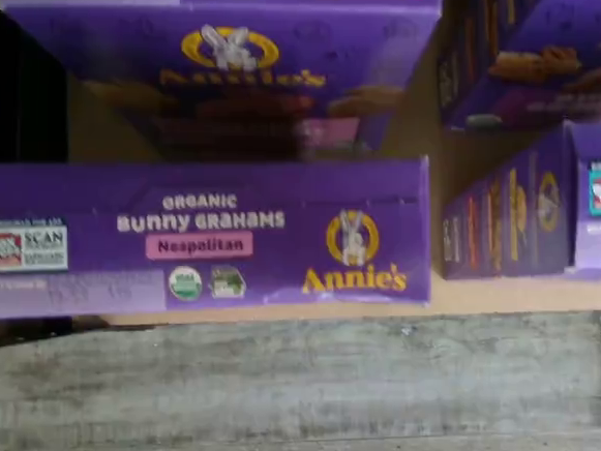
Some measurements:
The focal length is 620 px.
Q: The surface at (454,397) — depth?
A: Somewhere near 44.1 centimeters.
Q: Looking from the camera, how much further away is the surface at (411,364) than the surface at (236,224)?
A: Roughly 26.1 centimeters.
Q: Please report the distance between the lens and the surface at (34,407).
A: That's 45.5 centimeters.
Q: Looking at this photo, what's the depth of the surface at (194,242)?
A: The depth is 18.4 centimeters.
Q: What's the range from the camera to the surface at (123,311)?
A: Close to 18.5 centimeters.
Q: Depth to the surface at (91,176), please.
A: Maybe 18.7 centimeters.
